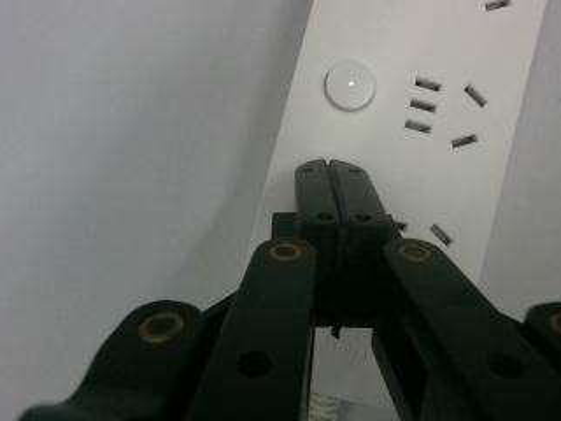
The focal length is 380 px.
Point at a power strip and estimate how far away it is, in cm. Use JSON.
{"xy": [407, 92], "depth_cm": 11.3}
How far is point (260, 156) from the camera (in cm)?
14.1
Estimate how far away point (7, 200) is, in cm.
13.9
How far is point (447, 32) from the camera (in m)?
0.113
